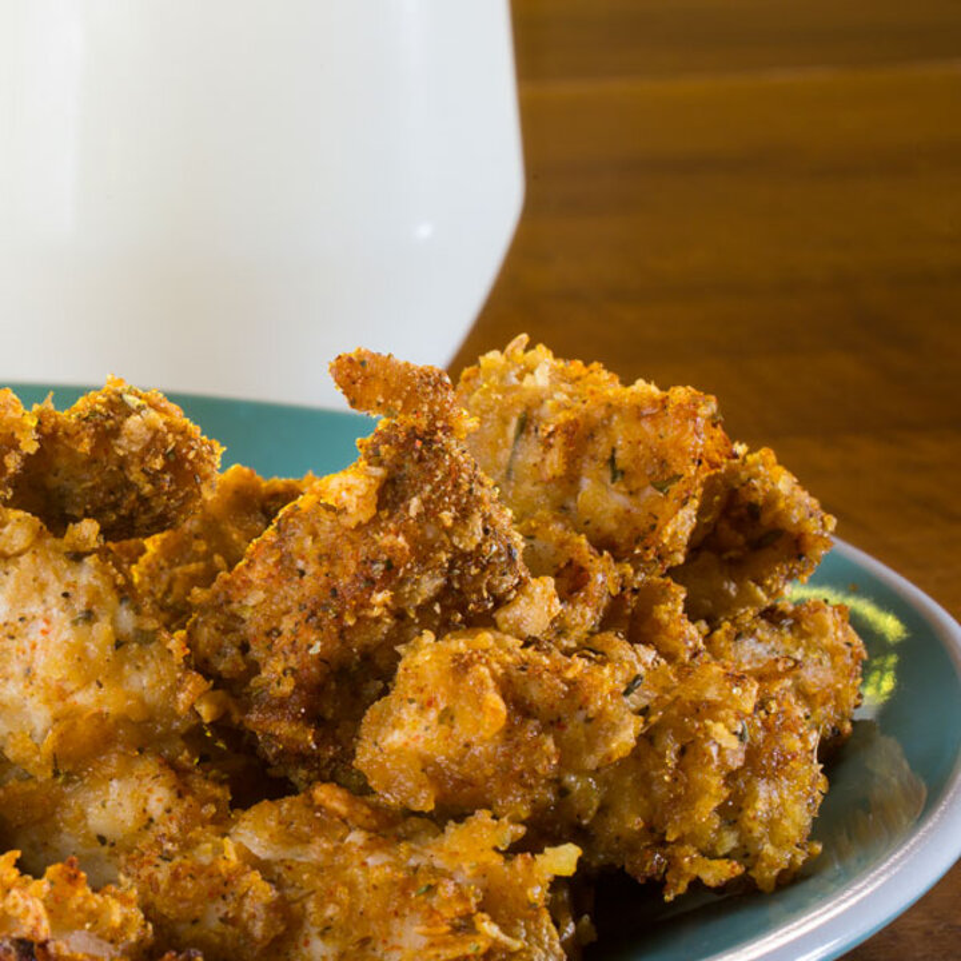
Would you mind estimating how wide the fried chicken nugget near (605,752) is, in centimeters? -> Around 2.7 cm.
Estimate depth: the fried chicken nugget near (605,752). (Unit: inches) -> Around 11.7 in.
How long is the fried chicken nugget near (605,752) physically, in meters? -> Around 0.057 m.
